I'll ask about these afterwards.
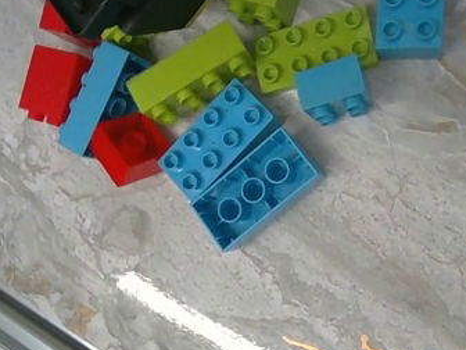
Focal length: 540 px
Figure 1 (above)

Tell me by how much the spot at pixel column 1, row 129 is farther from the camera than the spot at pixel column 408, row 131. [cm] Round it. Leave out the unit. 9
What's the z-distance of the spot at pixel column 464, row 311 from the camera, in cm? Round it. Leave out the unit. 26
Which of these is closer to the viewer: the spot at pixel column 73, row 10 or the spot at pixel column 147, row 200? spot at pixel column 73, row 10
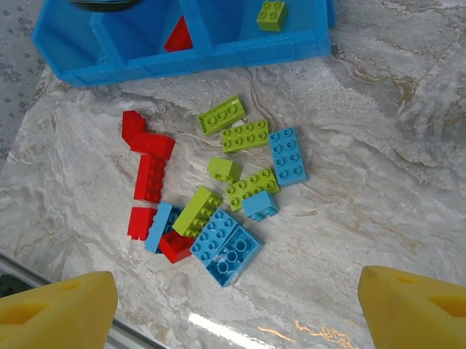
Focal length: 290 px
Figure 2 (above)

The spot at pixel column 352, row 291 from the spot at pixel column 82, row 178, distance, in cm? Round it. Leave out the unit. 44
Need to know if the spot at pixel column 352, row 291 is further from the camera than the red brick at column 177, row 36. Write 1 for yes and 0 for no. 0
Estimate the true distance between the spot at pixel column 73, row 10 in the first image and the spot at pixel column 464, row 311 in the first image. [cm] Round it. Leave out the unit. 23
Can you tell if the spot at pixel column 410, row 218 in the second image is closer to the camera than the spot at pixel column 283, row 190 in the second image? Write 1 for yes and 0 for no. 1
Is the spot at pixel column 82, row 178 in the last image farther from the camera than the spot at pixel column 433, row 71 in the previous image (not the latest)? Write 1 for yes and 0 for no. 1
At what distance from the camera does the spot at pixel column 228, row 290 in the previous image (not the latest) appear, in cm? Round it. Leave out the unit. 30
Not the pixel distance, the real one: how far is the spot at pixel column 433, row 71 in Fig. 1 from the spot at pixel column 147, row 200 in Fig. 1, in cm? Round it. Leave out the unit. 17
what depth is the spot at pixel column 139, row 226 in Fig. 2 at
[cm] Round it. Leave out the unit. 37
